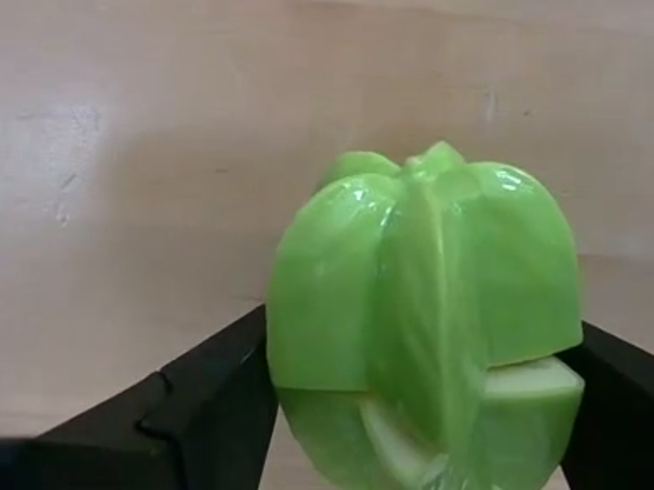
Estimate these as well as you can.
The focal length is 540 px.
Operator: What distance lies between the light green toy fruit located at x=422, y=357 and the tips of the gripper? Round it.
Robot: 3 cm.
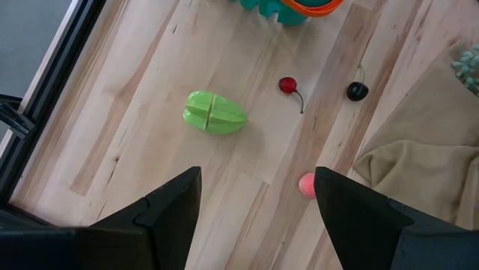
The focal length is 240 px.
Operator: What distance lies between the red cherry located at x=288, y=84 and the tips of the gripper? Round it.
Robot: 23 cm.
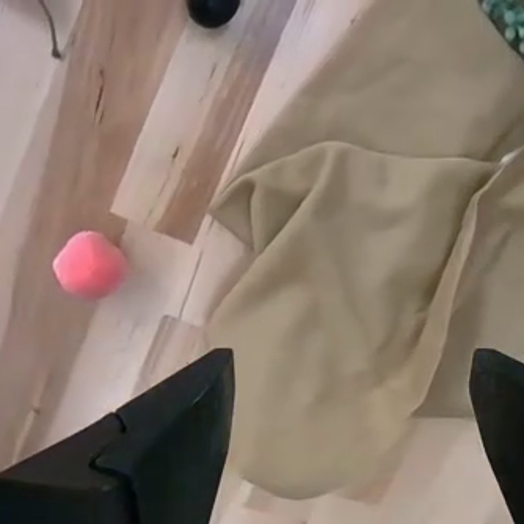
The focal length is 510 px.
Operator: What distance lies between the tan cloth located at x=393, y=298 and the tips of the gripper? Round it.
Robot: 18 cm.
